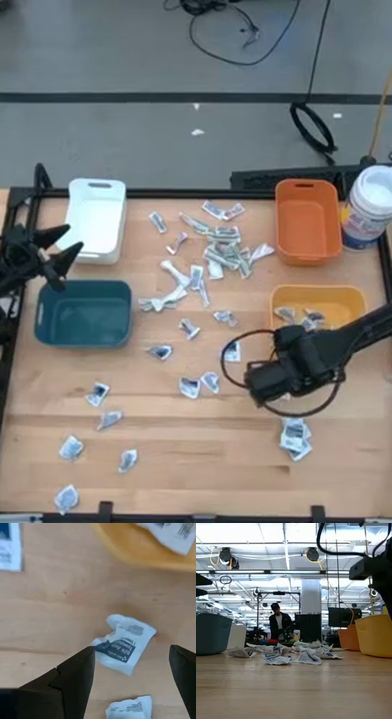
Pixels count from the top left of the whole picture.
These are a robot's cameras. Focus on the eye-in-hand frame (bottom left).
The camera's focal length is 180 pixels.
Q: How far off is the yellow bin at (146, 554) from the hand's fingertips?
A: Around 8.1 cm.
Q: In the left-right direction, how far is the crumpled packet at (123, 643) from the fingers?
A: Left 0.3 cm.
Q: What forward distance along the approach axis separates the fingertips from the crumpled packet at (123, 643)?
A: Around 4.5 cm.
